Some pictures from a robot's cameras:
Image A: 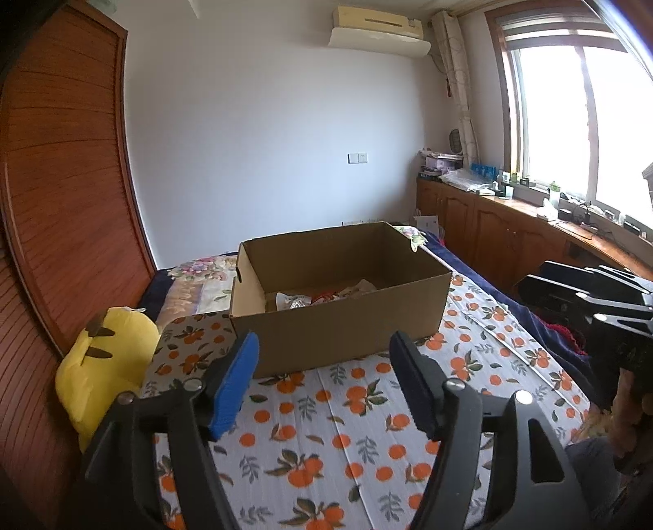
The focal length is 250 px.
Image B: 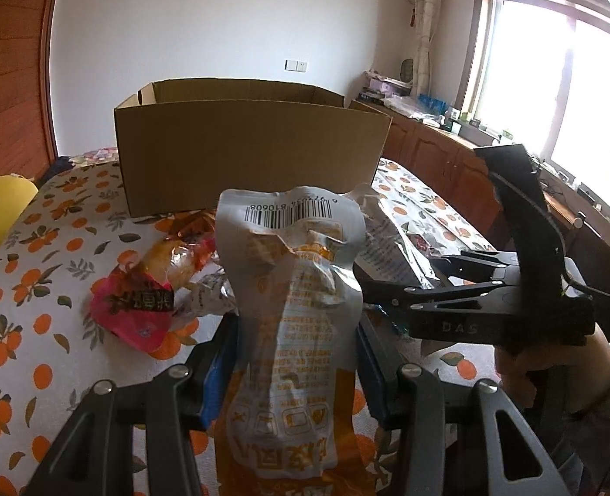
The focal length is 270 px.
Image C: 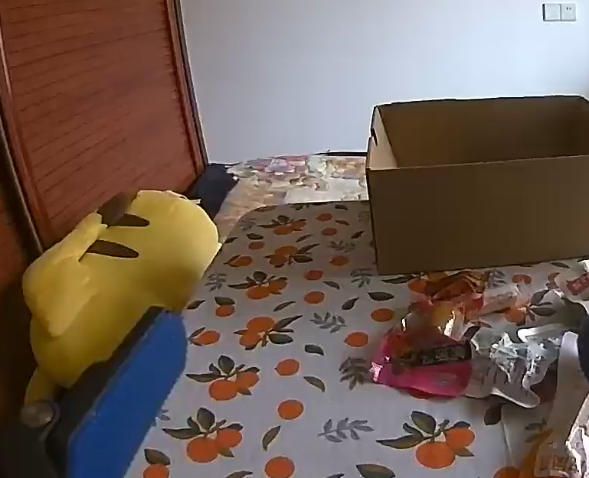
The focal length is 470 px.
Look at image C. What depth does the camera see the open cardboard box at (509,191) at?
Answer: The open cardboard box at (509,191) sits about 0.409 m away.
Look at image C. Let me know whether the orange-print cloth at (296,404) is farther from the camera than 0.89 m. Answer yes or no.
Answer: no
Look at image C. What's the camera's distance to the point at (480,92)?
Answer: That's 2.031 m.
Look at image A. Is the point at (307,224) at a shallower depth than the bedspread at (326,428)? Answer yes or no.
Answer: no
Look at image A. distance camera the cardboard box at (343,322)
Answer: Roughly 0.307 m.
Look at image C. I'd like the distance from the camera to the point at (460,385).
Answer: 0.334 m from the camera.
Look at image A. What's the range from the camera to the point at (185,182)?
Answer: 1.713 m, roughly.
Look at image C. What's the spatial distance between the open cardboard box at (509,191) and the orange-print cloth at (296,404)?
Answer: Somewhere around 0.273 m.
